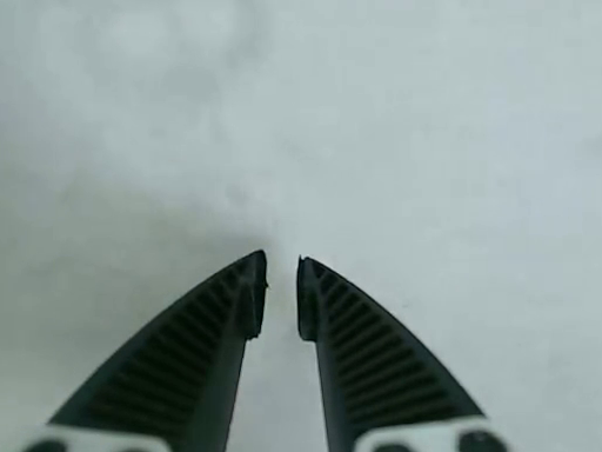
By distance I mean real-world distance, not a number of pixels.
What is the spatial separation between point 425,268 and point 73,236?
0.326 ft

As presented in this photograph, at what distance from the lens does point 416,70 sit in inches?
5.38

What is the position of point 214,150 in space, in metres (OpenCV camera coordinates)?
(-0.023, -0.020, 0.141)

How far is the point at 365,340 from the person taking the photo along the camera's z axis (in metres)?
0.10

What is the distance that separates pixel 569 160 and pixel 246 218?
0.301 feet

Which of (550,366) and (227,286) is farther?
(550,366)

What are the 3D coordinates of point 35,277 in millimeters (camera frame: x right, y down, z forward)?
(-73, 14, 147)

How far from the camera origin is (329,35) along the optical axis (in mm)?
132

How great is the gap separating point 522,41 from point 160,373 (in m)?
0.12

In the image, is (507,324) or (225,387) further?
(507,324)

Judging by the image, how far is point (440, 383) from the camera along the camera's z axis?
0.09 m

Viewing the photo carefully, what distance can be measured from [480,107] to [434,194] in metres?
0.03

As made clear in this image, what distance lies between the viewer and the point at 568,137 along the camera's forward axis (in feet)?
0.48

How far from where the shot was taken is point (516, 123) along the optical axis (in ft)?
0.47

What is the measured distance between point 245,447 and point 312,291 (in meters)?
0.07

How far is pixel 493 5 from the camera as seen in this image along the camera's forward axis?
134 mm

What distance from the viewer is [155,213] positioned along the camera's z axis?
5.72 inches

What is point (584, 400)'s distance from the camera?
7.02 inches

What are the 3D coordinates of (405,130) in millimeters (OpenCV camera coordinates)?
(28, -26, 141)

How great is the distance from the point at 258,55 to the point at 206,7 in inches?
0.65
